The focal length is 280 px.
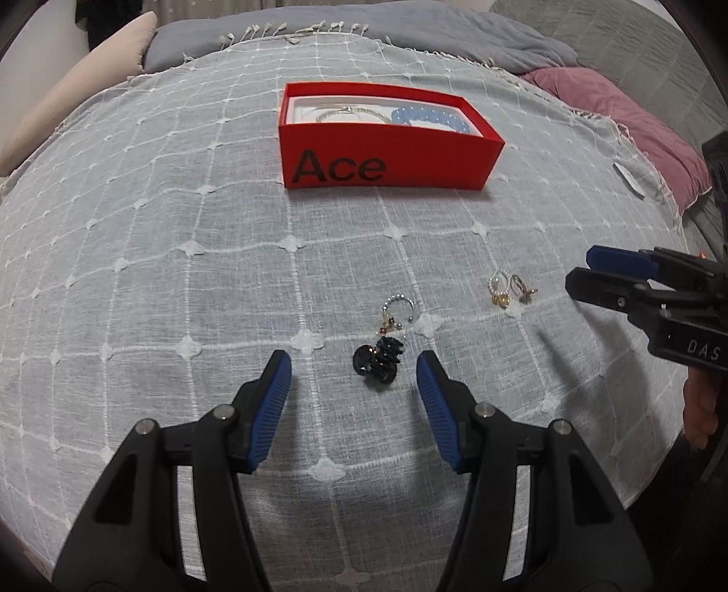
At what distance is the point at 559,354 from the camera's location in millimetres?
153

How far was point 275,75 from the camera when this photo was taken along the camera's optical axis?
35.6 centimetres

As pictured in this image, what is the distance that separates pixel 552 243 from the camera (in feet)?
0.672

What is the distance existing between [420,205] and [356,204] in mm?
51

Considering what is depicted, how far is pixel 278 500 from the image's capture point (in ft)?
0.346

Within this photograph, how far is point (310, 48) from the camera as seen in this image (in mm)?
466

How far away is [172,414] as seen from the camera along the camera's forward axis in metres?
0.121

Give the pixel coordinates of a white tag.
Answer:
[630,180]

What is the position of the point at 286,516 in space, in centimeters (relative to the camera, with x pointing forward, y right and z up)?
(10.2, -3.3, -11.4)

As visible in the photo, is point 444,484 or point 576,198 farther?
point 576,198

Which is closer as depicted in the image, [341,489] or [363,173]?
[341,489]

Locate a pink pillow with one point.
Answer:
[628, 123]

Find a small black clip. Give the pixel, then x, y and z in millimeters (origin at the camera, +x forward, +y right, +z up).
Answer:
[378, 362], at (138, 13, -38)

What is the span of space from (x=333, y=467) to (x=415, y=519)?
53mm

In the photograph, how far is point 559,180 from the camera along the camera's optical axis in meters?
0.266

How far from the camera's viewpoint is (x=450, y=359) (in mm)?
150

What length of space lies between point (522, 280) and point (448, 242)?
6.5cm

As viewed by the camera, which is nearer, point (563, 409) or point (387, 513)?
point (387, 513)

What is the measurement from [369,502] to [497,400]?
0.299 ft

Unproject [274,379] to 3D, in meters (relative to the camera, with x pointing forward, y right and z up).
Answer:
(0.101, -0.030, -0.035)
